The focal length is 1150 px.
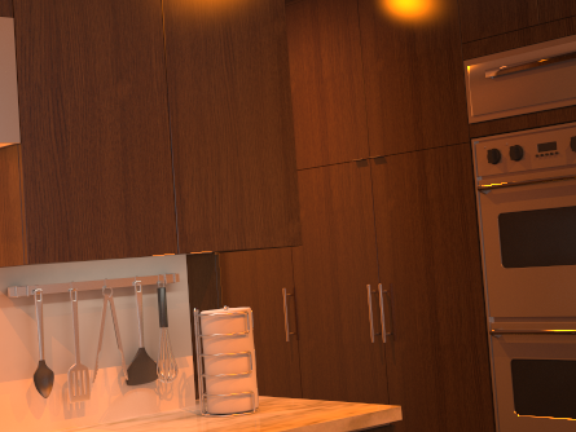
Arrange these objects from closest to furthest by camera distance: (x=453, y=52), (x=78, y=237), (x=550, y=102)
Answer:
1. (x=78, y=237)
2. (x=550, y=102)
3. (x=453, y=52)

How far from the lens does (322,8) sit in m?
5.26

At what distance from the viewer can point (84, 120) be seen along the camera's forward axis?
3016mm

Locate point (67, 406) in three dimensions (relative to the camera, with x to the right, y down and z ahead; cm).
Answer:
(-61, 53, 327)

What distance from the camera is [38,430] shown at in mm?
3207

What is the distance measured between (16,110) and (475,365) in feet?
7.88

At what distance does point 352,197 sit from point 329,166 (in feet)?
0.69

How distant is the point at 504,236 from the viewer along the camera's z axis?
446cm

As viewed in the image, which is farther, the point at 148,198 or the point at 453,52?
the point at 453,52

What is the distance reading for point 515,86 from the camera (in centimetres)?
437

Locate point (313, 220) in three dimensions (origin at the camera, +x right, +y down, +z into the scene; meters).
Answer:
(0.12, 0.02, 5.37)

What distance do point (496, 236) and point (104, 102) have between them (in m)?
1.97

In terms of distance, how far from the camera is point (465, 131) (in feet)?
15.1

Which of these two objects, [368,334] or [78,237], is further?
[368,334]

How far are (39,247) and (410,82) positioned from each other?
7.64 ft

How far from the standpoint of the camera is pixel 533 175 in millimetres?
4331

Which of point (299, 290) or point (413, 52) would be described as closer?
point (413, 52)

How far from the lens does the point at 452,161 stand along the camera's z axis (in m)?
4.67

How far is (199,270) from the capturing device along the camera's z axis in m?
3.73

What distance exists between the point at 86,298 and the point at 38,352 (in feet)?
0.68

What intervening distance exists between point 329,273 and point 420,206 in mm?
668

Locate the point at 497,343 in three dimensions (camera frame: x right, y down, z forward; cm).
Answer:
(83, 50, 450)

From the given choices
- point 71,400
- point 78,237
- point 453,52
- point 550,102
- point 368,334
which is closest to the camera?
point 78,237
